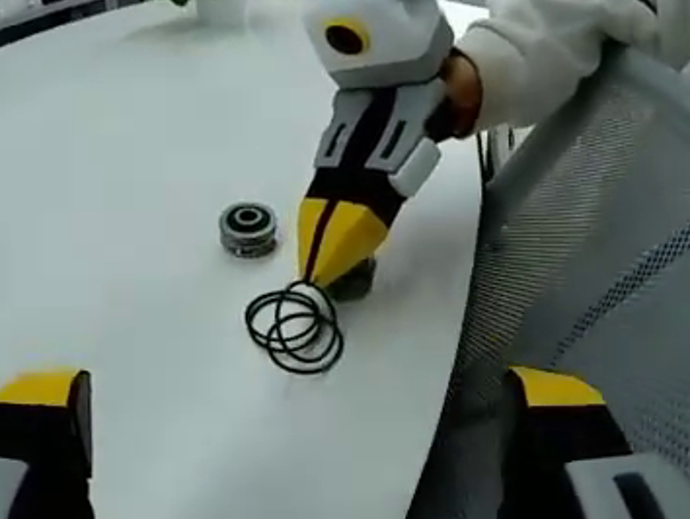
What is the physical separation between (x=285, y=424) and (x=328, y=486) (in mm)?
41

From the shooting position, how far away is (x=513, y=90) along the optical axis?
26.5cm

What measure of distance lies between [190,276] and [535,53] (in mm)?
301

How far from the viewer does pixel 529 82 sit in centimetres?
26.7

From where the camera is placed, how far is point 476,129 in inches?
11.11

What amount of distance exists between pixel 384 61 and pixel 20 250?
312mm

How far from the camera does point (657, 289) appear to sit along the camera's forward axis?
0.539ft

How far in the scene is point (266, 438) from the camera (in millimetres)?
196

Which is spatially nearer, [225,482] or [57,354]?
[225,482]

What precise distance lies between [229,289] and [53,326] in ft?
0.408

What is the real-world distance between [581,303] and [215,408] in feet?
0.710

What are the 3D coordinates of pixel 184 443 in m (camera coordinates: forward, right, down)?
(0.185, -0.079, 0.097)

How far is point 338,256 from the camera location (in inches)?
8.68

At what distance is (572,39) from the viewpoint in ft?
0.865

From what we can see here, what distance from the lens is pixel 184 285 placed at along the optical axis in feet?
0.862

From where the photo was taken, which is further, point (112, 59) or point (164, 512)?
point (112, 59)

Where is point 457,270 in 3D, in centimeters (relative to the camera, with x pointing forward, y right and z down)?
(29.9, 8.3, 0.9)

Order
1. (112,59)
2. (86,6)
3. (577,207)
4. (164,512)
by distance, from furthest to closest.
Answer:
(86,6) → (112,59) → (577,207) → (164,512)

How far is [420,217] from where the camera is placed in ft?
1.127

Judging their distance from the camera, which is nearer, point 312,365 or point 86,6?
point 312,365

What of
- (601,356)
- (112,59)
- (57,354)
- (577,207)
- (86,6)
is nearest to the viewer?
(601,356)

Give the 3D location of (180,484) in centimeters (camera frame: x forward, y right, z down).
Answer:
(16.8, -7.6, 11.3)
